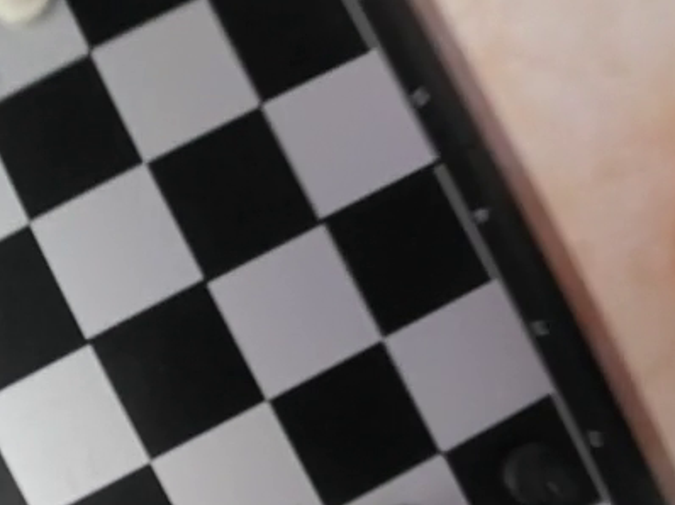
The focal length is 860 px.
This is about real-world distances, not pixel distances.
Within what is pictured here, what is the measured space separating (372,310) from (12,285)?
87mm

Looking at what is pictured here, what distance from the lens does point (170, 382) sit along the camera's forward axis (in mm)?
202

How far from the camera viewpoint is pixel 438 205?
21.2 centimetres

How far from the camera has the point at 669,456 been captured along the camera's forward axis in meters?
0.228

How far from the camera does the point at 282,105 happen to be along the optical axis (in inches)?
8.28

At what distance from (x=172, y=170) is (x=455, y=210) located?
0.070 m

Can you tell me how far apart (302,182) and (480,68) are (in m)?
0.062

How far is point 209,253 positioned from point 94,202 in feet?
0.101

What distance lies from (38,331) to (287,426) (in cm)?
6.4

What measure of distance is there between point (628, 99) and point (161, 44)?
12.8 cm

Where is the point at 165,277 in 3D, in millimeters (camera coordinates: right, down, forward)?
(-41, 6, 204)

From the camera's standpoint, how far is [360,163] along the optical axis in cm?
21.1

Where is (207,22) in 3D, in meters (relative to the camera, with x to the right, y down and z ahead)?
(-0.032, -0.057, 0.210)

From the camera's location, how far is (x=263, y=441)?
20.3cm

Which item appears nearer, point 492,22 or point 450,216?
point 450,216

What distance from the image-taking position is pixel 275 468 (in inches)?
7.99

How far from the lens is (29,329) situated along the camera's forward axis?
0.658 ft

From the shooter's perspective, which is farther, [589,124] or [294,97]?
[589,124]

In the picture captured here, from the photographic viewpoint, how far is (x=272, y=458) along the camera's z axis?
0.203 metres

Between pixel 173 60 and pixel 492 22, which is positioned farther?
pixel 492 22

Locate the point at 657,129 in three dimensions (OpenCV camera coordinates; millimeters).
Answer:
(90, -35, 235)
